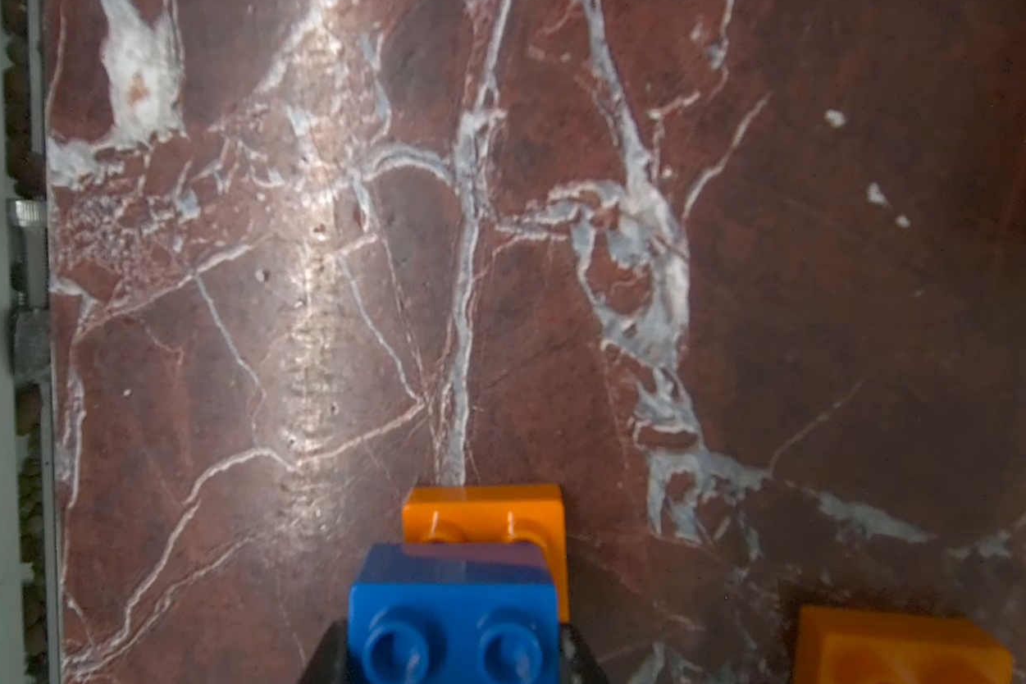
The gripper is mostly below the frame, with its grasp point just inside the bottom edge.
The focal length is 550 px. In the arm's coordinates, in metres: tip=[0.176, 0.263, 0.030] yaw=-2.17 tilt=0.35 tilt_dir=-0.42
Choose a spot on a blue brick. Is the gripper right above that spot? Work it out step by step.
Blue brick: pixel (455, 668)
Going straight down, the gripper lands at: (451, 650)
Error right in the image ≈ 0.001 m
Error up in the image ≈ 0.006 m (as if seen from straight overhead; perspective puts the point's pixel below the landing spot)
Image right, in the arm's axes = (cos(yaw), sin(yaw)) = (cos(-2.17), sin(-2.17)) = (-0.564, -0.826)
Image up, in the arm's axes = (-sin(yaw), cos(yaw)) = (0.826, -0.564)
Move = error right × image right + error up × image up = 0.001 × (-0.564, -0.826) + 0.006 × (0.826, -0.564) = (0.004, -0.004) m
New position = tip + move = (0.176, 0.263) + (0.004, -0.004) = (0.180, 0.259) m
Distance to move = √(0.004² + (-0.004)²) = 0.006 m
Lined up (within 0.02 m)? 0.006 < 0.02, so yes
